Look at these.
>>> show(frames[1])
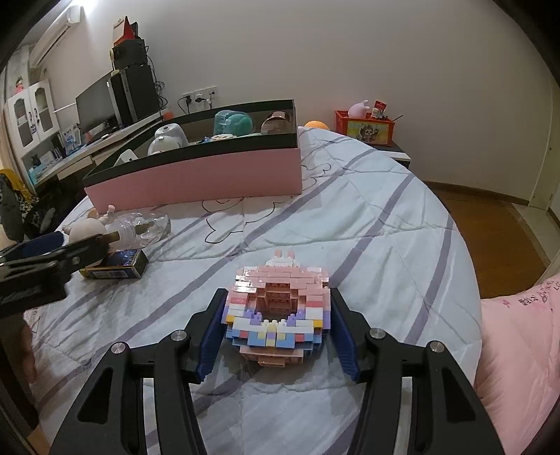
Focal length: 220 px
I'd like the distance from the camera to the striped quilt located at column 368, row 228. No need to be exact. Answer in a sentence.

Measured from the camera, the striped quilt located at column 368, row 228 is 153 mm away.

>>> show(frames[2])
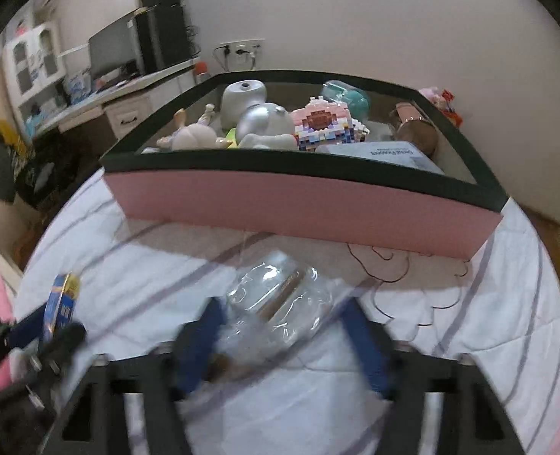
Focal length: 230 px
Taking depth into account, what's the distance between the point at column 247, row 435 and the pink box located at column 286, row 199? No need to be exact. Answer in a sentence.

The point at column 247, row 435 and the pink box located at column 286, row 199 sit about 121 mm from each other.

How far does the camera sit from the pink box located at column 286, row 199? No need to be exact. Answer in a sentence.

The pink box located at column 286, row 199 has a depth from the camera of 128 mm.

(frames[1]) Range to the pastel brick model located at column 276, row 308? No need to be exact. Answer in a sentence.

The camera sees the pastel brick model located at column 276, row 308 at a depth of 110 mm.

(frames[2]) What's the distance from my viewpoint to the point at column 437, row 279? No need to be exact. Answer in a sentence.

The distance between the lens and the point at column 437, row 279 is 120 mm.

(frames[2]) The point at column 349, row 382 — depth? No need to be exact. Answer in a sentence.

The point at column 349, row 382 lies at roughly 88 mm from the camera.

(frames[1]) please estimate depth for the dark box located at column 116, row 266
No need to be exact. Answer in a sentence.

The estimated depth of the dark box located at column 116, row 266 from the camera is 137 mm.

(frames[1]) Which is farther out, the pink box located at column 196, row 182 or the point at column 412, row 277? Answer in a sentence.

For the pink box located at column 196, row 182 versus the point at column 412, row 277, the deeper object is the pink box located at column 196, row 182.

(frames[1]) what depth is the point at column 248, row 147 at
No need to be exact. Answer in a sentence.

Along the camera's viewing axis, the point at column 248, row 147 is 171 mm out.

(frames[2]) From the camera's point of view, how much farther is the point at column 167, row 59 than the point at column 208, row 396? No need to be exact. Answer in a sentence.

The distance from the camera to the point at column 167, row 59 exceeds that to the point at column 208, row 396 by 751 mm.

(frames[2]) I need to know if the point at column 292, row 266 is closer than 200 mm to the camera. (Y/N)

Y

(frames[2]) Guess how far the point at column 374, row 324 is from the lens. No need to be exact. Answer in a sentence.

The camera sees the point at column 374, row 324 at a depth of 86 mm.

